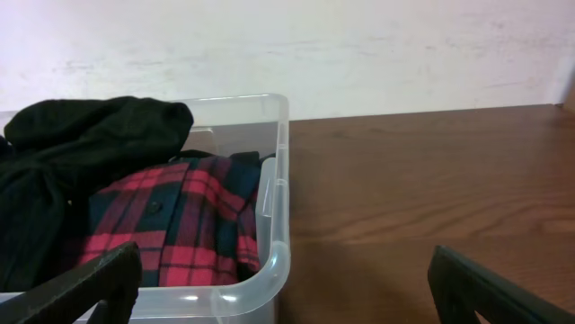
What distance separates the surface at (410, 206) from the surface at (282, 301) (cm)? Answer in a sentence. The surface at (410, 206) and the surface at (282, 301) are 19.9 centimetres apart.
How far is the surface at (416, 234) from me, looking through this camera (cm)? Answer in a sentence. The camera is separated from the surface at (416, 234) by 32.3 centimetres.
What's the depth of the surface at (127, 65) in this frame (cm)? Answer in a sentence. Measured from the camera, the surface at (127, 65) is 55.2 centimetres away.
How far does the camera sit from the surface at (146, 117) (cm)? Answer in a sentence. Measured from the camera, the surface at (146, 117) is 30.4 centimetres away.
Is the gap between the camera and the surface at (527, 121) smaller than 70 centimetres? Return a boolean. True
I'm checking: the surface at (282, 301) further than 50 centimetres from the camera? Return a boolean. False
